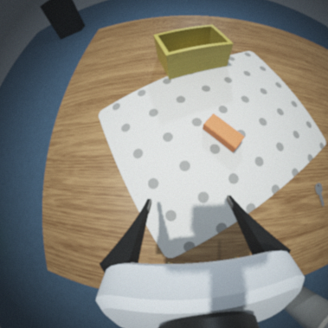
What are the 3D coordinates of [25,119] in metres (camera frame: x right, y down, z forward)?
(-1.874, -0.587, 1.524)

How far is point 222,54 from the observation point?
0.218m

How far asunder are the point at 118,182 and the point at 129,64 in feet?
0.768

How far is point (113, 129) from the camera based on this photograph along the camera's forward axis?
24.2 cm

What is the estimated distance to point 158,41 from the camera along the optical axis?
21.0 centimetres

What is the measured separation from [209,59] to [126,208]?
27.1 cm

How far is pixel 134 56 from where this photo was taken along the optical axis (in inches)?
11.14

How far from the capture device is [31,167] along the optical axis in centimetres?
131.0

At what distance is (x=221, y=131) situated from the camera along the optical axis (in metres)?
0.199

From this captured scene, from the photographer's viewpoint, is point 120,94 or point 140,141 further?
point 120,94

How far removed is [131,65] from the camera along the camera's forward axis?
276mm

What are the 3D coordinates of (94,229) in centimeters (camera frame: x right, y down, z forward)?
(-10.4, 9.6, 20.9)

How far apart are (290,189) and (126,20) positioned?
292.9 cm

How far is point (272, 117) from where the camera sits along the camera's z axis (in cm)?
21.3

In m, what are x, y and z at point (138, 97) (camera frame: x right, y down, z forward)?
(-0.044, -0.111, 0.251)

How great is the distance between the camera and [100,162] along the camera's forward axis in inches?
9.13

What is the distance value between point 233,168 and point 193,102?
11.8 cm

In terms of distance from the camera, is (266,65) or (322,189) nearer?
(322,189)

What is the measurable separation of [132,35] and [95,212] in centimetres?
40.4

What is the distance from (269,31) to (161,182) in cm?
51.4
